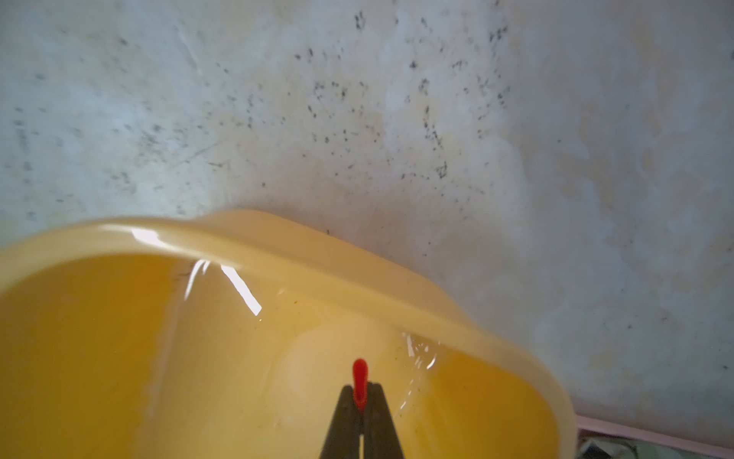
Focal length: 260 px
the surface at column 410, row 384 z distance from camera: 0.152 metres
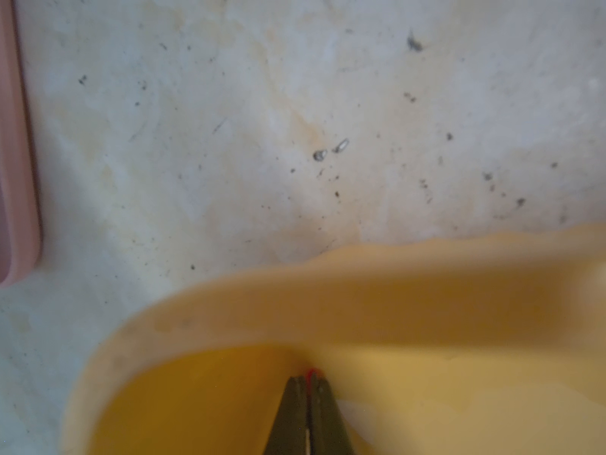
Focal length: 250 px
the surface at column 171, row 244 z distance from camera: 0.104 metres
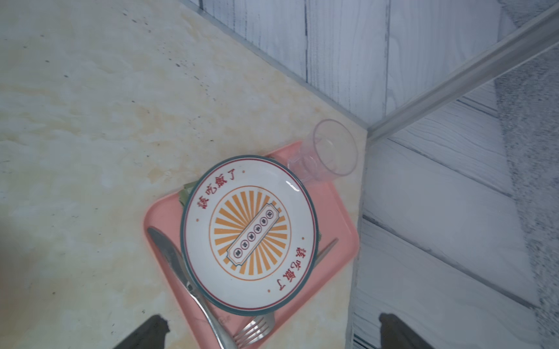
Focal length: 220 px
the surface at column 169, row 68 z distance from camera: 0.344 metres
